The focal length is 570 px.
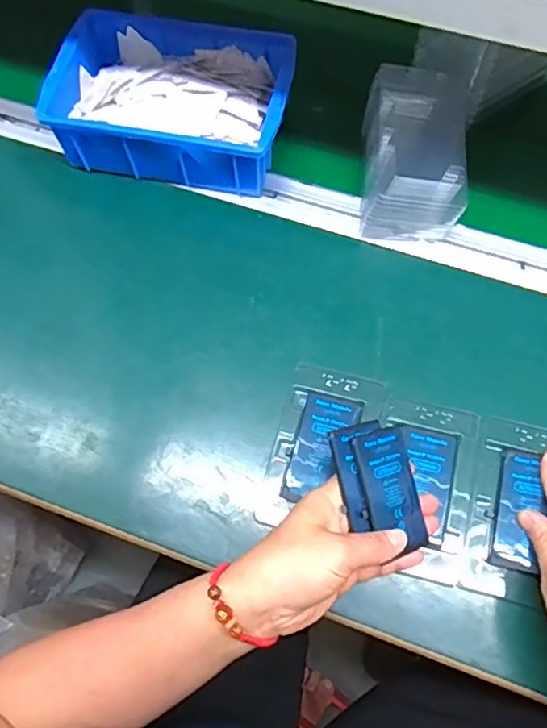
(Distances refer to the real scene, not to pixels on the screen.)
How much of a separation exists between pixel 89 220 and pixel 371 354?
28.3 cm

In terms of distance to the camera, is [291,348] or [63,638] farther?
[291,348]

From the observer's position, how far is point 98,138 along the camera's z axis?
0.503 metres

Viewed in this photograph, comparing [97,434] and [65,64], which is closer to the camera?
[97,434]

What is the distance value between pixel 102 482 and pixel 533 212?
0.474 m

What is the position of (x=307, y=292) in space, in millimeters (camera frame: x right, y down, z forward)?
(29, -61, 490)

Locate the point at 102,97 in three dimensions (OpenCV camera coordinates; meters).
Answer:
(-0.151, -0.234, 0.515)

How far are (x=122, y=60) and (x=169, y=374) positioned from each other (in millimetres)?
312

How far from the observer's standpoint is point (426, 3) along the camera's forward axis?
0.349 m

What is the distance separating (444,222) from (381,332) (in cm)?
11.2

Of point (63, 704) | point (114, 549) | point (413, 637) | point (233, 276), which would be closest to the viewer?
point (63, 704)

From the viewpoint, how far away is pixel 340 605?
0.399 m

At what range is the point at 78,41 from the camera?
1.702 ft

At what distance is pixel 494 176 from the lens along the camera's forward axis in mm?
896

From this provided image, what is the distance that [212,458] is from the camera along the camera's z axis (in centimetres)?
44.2

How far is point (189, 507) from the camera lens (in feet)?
1.408

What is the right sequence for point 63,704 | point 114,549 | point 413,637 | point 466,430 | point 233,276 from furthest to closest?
1. point 114,549
2. point 233,276
3. point 466,430
4. point 413,637
5. point 63,704

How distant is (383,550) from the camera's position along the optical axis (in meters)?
0.358

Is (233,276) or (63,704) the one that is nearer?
(63,704)

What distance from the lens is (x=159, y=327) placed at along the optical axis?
0.488 metres

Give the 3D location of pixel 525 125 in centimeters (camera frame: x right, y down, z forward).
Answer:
(36.8, -34.8, 85.0)

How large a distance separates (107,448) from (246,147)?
266 millimetres

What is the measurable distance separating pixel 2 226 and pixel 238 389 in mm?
270
